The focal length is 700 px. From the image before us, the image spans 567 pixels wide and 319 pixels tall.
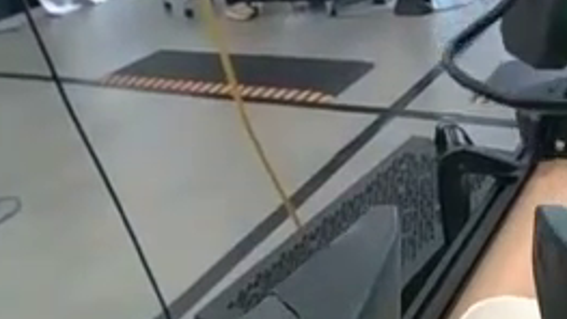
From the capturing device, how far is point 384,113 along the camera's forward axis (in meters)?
2.811

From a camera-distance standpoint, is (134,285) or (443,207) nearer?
(443,207)

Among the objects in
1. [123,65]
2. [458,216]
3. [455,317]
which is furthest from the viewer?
[123,65]

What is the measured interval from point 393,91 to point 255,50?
3.544ft

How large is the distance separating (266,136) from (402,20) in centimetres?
143.5

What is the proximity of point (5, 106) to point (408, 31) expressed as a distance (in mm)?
2063

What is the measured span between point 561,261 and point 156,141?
9.691 ft

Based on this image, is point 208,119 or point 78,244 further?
point 208,119

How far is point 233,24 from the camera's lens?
4.338 metres

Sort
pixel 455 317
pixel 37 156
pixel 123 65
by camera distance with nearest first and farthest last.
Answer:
pixel 455 317
pixel 37 156
pixel 123 65

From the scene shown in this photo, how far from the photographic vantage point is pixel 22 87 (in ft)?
12.939

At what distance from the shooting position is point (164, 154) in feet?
9.396

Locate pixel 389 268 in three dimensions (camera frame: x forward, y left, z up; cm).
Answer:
(8.5, -1.3, -1.3)

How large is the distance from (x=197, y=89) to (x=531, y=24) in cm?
313.5

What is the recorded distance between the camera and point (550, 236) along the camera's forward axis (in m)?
0.091

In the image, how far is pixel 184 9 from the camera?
488.3 centimetres

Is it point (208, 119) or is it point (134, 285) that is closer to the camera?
point (134, 285)

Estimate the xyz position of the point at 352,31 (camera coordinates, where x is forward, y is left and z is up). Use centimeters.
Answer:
(385.3, -39.1, 71.3)

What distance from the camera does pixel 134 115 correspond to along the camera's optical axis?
3.279m

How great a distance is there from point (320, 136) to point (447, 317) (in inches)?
89.41

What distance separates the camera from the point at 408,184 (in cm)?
115.6

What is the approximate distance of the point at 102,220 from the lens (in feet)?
8.164

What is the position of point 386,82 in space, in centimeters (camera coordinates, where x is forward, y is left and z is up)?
(309.1, -46.8, 34.2)
